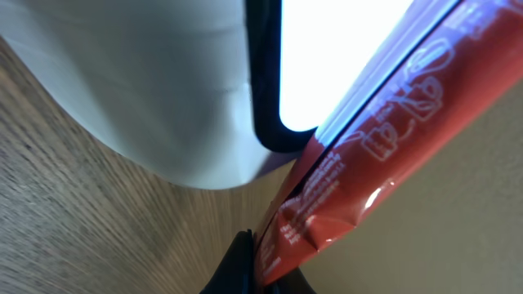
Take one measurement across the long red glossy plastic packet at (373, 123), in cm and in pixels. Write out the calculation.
Physical span ≈ 1.9 cm
Endpoints: (349, 96), (415, 169)
Span in the image = sqrt((415 - 349)^2 + (169 - 96)^2) = 98 px
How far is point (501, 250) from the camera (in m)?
0.183
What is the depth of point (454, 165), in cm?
17.3
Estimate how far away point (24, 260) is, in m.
0.101
